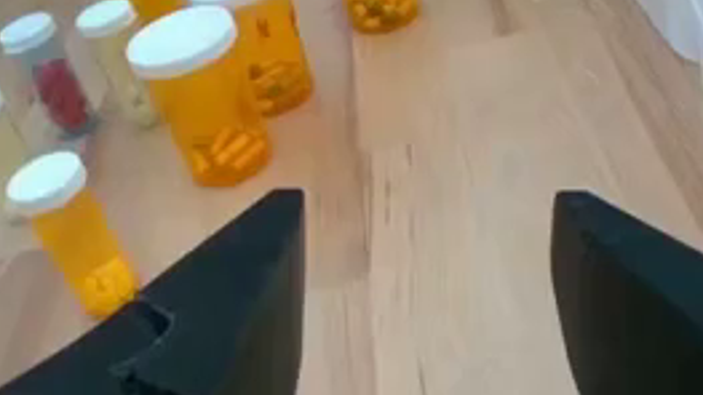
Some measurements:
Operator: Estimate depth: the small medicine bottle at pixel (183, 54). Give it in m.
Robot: 0.341 m.
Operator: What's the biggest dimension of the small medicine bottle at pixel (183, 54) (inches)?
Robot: 2.9 in.
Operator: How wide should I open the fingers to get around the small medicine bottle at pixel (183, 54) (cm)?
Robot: 3.6 cm.
